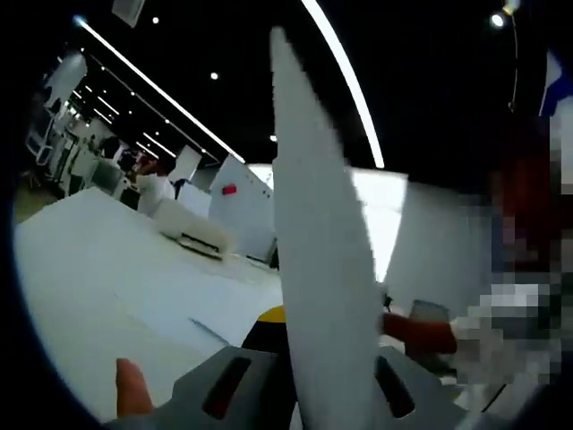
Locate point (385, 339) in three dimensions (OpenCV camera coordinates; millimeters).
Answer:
(260, 383, 453)

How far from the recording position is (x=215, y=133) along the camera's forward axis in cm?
390.7

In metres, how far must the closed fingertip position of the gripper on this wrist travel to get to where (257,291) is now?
0.509

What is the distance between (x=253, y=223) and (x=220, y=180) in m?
0.492

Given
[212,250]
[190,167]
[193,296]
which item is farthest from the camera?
[190,167]

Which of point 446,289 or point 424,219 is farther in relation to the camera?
point 424,219

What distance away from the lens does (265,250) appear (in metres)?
1.729

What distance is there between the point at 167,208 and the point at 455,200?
3.526m

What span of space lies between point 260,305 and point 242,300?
0.054 meters

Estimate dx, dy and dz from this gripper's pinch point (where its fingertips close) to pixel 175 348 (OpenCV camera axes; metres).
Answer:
(-0.135, 0.093, 0.009)

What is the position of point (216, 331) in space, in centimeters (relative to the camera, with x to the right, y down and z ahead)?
(-12.6, 16.9, 22.1)

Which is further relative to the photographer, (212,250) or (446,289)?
(446,289)

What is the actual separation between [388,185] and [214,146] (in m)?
4.489

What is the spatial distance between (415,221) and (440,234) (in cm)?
46.2

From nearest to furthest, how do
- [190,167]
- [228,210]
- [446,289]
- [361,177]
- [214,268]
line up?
[214,268]
[228,210]
[446,289]
[361,177]
[190,167]

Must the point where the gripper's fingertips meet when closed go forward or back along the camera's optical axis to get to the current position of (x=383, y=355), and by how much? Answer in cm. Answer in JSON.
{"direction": "back", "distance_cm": 7.6}

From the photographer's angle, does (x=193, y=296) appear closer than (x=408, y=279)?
Yes

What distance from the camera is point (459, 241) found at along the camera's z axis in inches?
81.35

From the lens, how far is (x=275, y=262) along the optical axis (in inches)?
63.21

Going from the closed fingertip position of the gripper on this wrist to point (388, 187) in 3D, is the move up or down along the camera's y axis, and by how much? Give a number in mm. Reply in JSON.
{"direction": "up", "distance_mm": 535}

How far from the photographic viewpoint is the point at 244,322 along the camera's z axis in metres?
0.298

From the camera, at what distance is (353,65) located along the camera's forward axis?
139.0 cm

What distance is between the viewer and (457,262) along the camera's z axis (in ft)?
6.427

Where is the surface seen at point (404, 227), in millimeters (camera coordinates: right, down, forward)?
(1544, 176, 2552)

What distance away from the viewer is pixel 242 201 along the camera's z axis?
136.6cm

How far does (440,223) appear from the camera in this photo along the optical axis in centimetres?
232.9

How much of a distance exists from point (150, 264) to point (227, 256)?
2.104 feet
